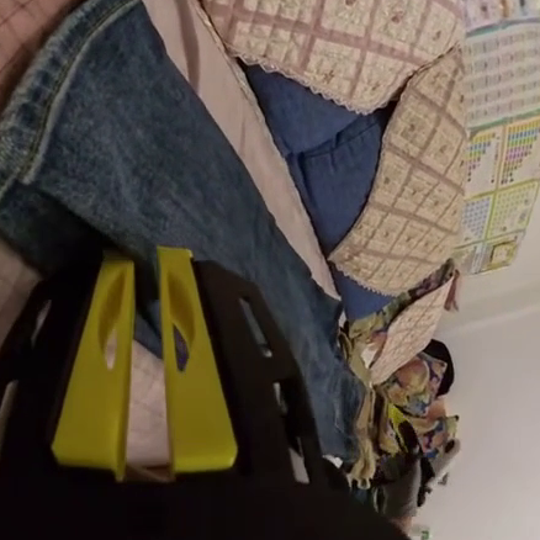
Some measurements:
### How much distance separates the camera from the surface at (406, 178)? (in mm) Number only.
1193

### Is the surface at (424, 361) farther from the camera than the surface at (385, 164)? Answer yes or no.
Yes.

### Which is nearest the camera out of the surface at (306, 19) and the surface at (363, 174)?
surface at (306, 19)

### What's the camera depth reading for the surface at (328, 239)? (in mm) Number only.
1306

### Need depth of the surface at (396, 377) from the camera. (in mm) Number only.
2933

